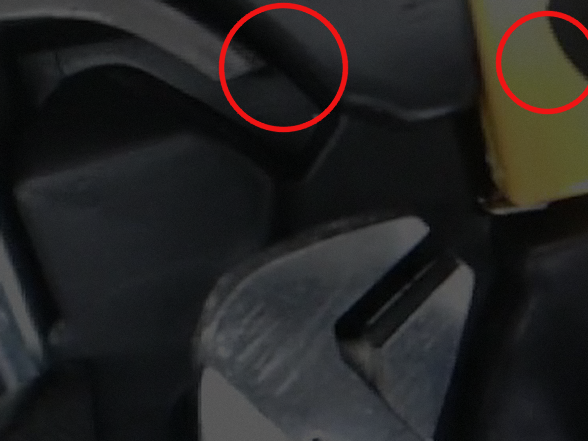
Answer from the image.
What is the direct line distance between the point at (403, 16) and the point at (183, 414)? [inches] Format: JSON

{"value_in": 2.6}

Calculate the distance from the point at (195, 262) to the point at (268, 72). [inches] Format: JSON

{"value_in": 1.2}

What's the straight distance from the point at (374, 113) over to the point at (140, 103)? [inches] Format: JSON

{"value_in": 1.3}

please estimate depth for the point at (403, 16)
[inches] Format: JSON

{"value_in": 4.0}

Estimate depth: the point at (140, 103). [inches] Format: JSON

{"value_in": 4.4}

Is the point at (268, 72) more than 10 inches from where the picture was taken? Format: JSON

{"value": false}

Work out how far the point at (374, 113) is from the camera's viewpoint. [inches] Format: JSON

{"value_in": 4.1}

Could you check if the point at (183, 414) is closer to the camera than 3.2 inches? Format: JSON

{"value": false}

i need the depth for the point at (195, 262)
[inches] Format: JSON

{"value_in": 4.4}

